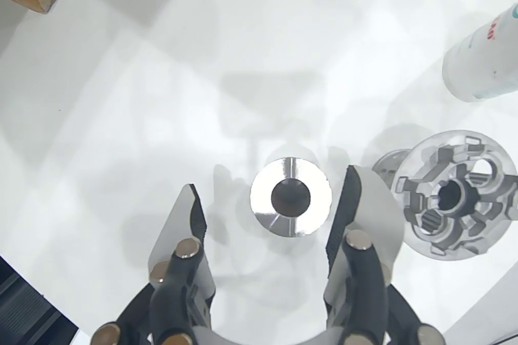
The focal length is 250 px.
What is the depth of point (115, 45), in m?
0.16
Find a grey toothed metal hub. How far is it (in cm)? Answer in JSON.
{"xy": [457, 201], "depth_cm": 11.4}
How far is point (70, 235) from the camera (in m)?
0.18
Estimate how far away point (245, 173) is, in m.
0.17
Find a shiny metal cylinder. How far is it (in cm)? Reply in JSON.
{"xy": [290, 195], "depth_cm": 12.1}
